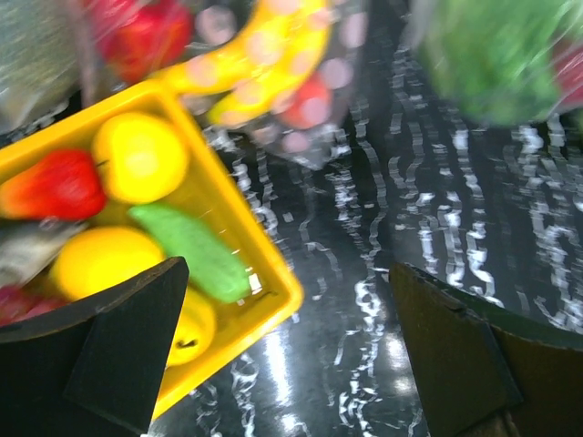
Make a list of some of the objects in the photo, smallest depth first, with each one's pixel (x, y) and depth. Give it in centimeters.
1. clear plastic bag: [39, 67], 26.8 cm
2. dark red toy food: [15, 305], 27.4 cm
3. red toy strawberry: [66, 185], 28.2 cm
4. yellow toy banana: [260, 44], 28.2 cm
5. yellow toy fruit: [195, 332], 28.4 cm
6. yellow toy fruit: [281, 44], 28.6 cm
7. yellow toy fruit: [93, 261], 28.6 cm
8. red toy tomato: [138, 38], 28.7 cm
9. yellow toy fruit: [140, 157], 29.6 cm
10. yellow toy banana: [306, 47], 29.7 cm
11. clear plastic bag: [281, 74], 30.4 cm
12. green toy cucumber: [219, 273], 32.5 cm
13. red toy tomato: [310, 106], 34.8 cm
14. yellow plastic bin: [209, 193], 36.5 cm

